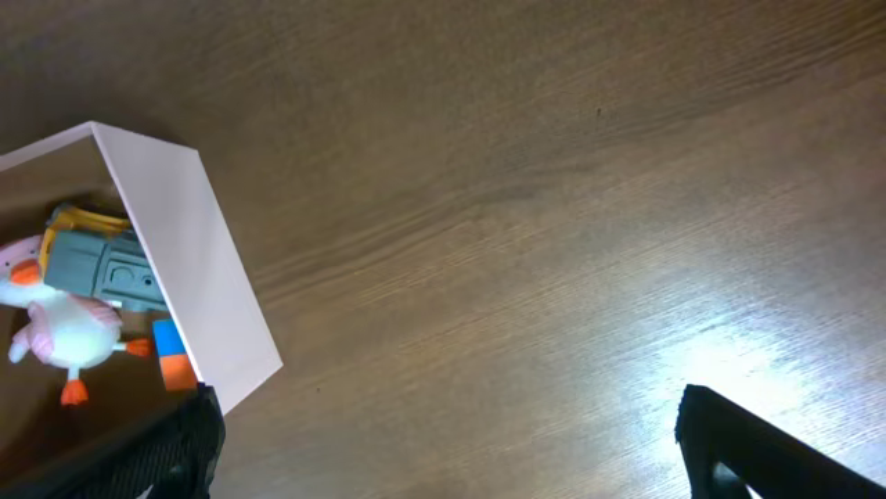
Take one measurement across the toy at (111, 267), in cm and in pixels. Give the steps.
True size ≈ 4.4 cm
Edges: (102, 299), (122, 233)
Size in pixels = √((122 - 102)² + (299 - 233)²) = 69 px
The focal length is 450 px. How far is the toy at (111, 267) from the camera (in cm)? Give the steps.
Depth = focal length × true size / size in pixels = 450 × 4.4 / 69 = 28.7 cm
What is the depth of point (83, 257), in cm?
28.2
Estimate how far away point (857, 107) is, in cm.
34.1
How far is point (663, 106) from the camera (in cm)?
34.5
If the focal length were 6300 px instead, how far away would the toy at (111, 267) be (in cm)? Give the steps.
Depth = focal length × true size / size in pixels = 6300 × 4.4 / 69 = 401.7 cm
